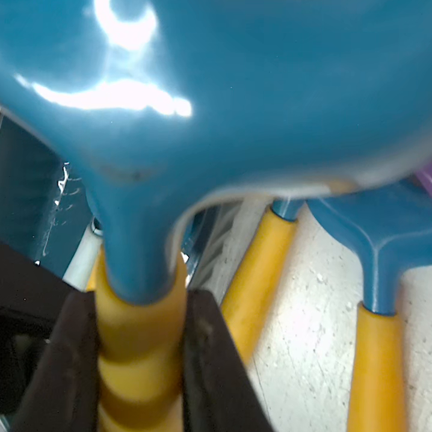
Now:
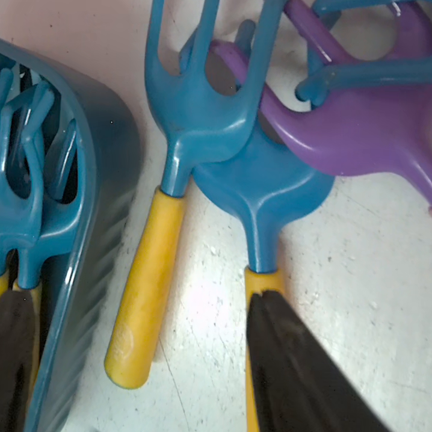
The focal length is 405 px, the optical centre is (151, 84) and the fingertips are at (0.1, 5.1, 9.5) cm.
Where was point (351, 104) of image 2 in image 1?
out of view
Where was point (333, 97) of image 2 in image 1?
out of view
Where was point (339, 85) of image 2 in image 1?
out of view
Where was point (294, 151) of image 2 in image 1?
out of view
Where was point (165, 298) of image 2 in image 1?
[264, 315]
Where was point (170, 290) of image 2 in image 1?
[269, 308]
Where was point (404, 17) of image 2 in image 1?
out of view
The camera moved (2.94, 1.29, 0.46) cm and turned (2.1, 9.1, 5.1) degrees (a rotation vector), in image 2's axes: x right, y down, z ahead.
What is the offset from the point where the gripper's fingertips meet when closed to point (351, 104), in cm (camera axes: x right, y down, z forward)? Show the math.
In image 1: out of view, so can't triangulate
Depth by eye ~ 16.2 cm
Right of the camera = (x - centre x) * depth / focal length = (351 - 151) * 16.2 / 405 = 8.0 cm
Down from the camera = (y - centre y) * depth / focal length = (104 - 84) * 16.2 / 405 = 0.8 cm
Offset = (right, down, depth) - fingertips = (8.0, 0.8, 16.2) - (0.1, 5.1, 9.5) = (7.9, -4.3, 6.7) cm
Would the fingertips close on that exact spot? no
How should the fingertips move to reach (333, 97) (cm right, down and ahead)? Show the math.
In image 1: out of view, so can't triangulate
Depth by eye ~ 16.7 cm
Right of the camera = (x - centre x) * depth / focal length = (333 - 151) * 16.7 / 405 = 7.5 cm
Down from the camera = (y - centre y) * depth / focal length = (97 - 84) * 16.7 / 405 = 0.5 cm
Offset = (right, down, depth) - fingertips = (7.5, 0.5, 16.7) - (0.1, 5.1, 9.5) = (7.4, -4.6, 7.2) cm
Would the fingertips close on that exact spot? no
